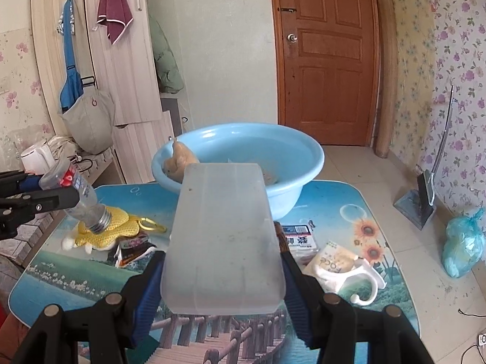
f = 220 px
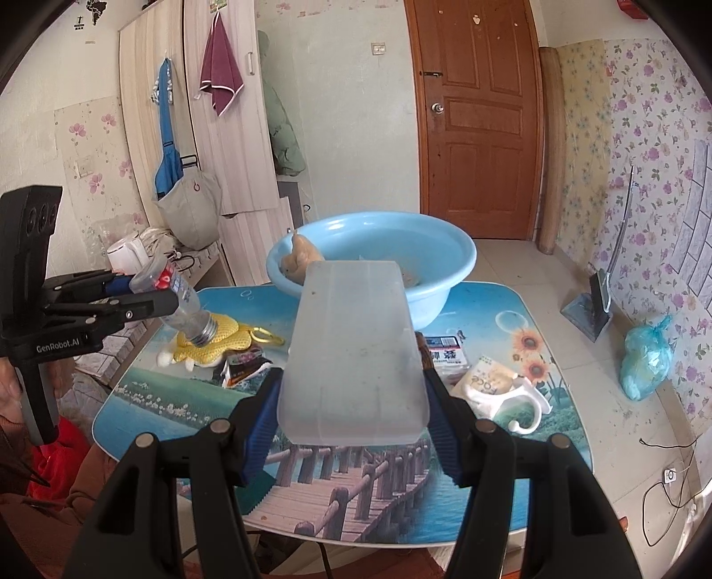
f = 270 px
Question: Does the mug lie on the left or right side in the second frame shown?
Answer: left

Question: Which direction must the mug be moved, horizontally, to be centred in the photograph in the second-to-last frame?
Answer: right

